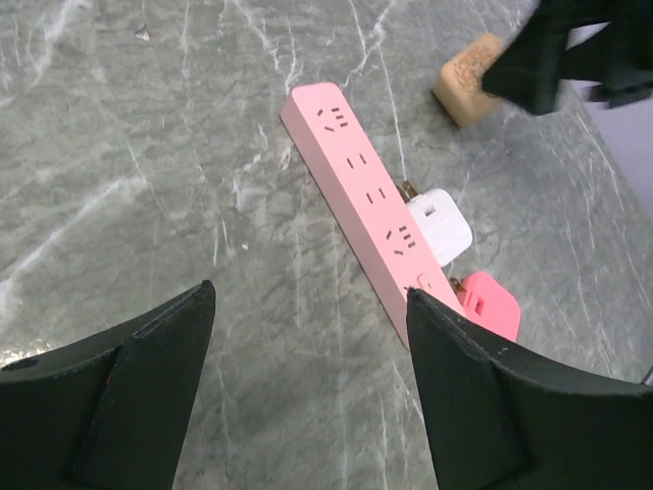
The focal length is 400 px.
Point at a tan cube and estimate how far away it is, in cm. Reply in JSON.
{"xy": [456, 89], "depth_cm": 35.1}
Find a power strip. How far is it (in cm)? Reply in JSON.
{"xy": [389, 244], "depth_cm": 26.7}
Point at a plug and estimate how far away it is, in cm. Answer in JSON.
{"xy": [443, 225], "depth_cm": 31.7}
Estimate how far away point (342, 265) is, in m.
0.277
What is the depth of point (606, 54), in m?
0.237
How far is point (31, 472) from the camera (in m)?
0.063
